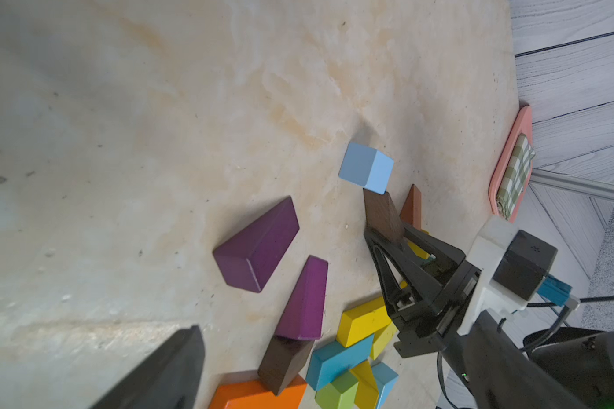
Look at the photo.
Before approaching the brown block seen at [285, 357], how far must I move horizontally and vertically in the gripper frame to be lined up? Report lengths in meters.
0.031 m left; 0.131 m down
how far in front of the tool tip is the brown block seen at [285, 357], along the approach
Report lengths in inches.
3.1 in
